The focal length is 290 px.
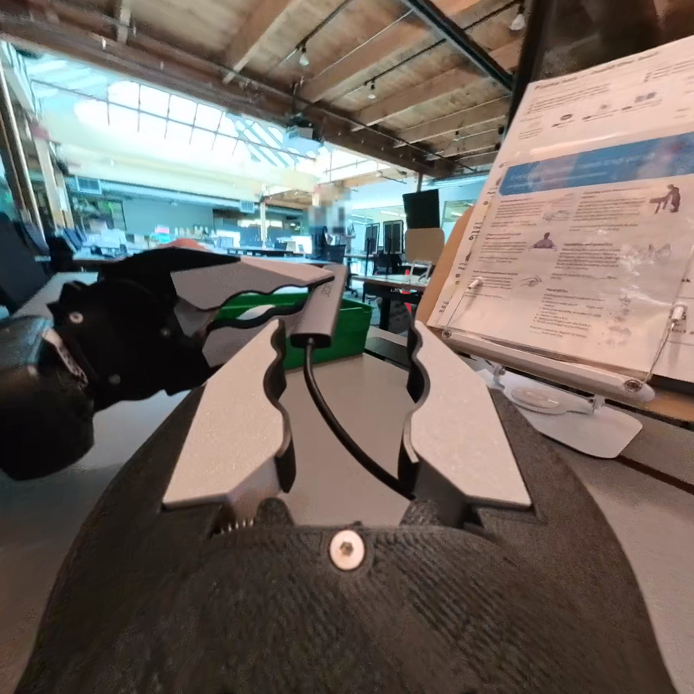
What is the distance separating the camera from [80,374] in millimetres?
158

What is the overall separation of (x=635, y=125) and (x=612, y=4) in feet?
11.39

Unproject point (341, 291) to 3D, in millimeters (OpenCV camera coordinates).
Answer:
(-4, -37, 192)

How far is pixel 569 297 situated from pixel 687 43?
354 millimetres

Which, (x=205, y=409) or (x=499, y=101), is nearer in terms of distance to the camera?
(x=205, y=409)

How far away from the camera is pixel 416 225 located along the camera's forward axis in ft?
6.61

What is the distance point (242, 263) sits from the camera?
178mm

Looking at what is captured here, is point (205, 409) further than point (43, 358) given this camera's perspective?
No

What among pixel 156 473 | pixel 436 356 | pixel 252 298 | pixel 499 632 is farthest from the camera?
pixel 252 298

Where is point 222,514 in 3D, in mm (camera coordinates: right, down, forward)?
(-26, 35, 61)

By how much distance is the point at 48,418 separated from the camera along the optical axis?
103mm

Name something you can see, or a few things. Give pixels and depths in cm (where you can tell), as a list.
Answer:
- black cable (327,411)
- green bin (349,323): 55.6 cm
- printed sheet (582,244): 34.3 cm
- hub (319,304): 17.9 cm
- grey table (360,379): 49.5 cm

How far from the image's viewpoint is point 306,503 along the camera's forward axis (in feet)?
0.82

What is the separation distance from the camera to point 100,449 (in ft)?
0.97

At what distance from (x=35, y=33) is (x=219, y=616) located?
591.3 cm

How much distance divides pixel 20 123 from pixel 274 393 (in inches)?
278.94

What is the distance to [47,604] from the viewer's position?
16.1 centimetres

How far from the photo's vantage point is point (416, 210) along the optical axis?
1953 millimetres
